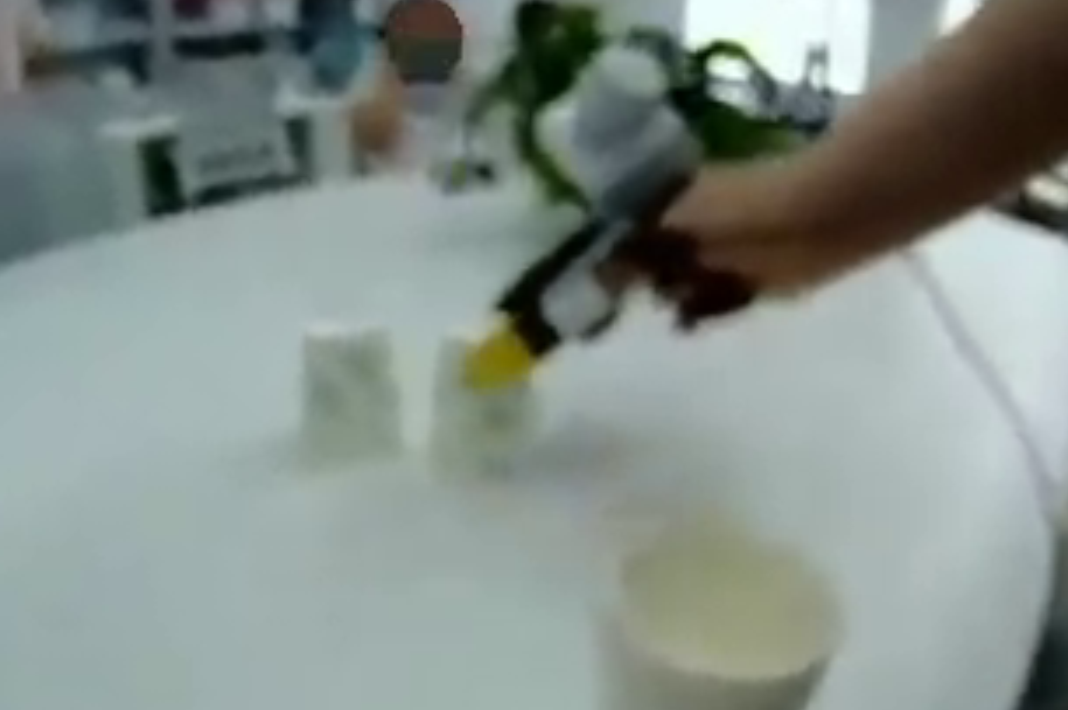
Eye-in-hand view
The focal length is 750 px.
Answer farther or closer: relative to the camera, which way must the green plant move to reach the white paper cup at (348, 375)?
closer
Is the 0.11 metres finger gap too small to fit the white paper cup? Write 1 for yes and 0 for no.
0
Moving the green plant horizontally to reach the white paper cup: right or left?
left
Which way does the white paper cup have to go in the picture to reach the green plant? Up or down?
up
